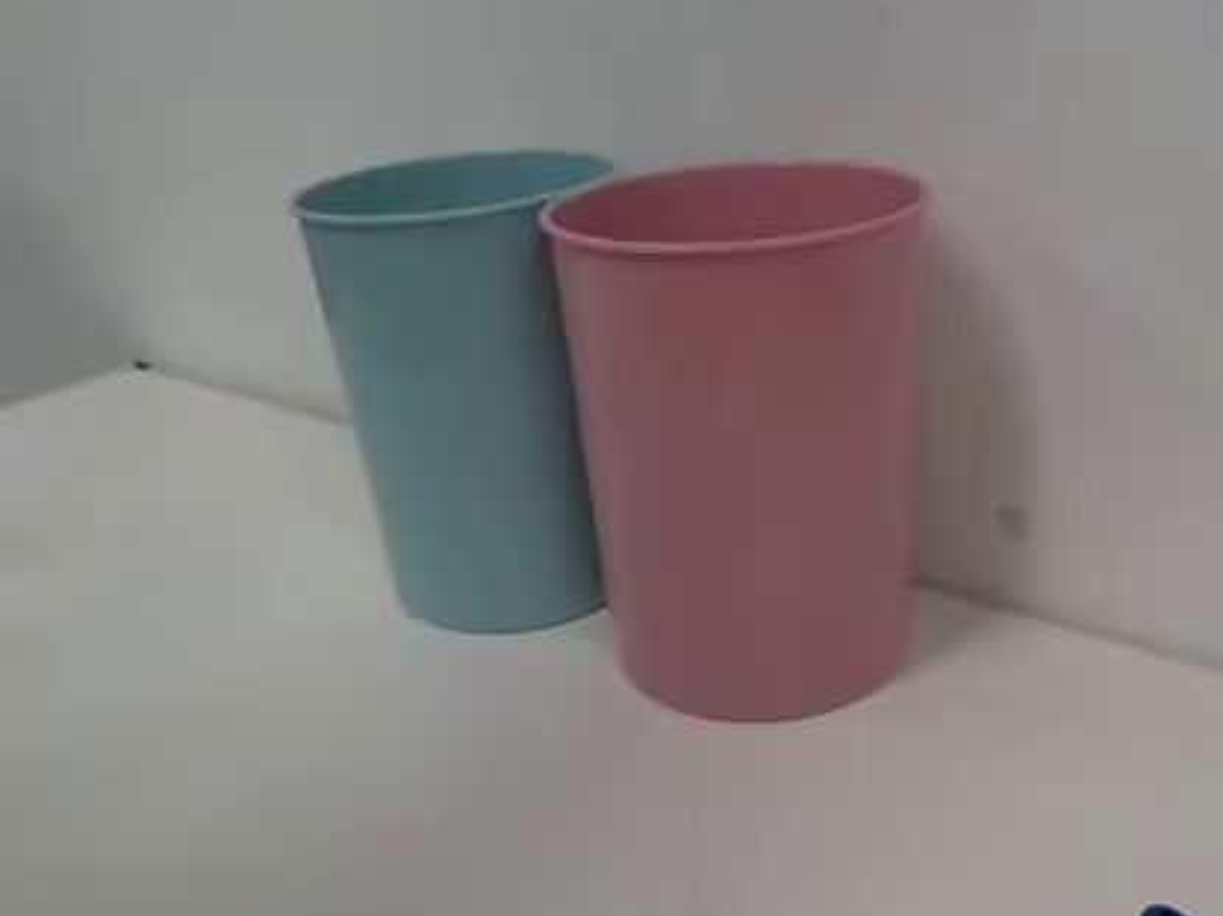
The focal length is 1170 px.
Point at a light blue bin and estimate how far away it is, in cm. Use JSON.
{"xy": [458, 413], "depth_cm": 55.4}
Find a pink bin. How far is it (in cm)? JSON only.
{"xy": [752, 455], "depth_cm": 46.9}
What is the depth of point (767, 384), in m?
0.452
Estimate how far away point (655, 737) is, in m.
0.534
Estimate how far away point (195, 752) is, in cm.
54.9
